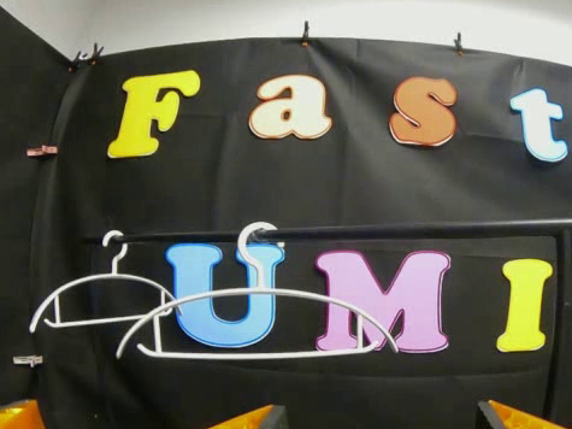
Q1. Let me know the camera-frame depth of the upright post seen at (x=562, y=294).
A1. The camera is 0.266m from the upright post seen at (x=562, y=294).

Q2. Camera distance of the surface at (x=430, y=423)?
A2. Around 0.851m.

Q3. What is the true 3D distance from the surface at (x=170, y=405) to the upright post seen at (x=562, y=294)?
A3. ~1.062m

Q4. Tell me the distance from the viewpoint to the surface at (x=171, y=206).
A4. I'd estimate 1.066m.

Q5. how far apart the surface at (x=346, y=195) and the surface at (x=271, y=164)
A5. I get 0.232m.

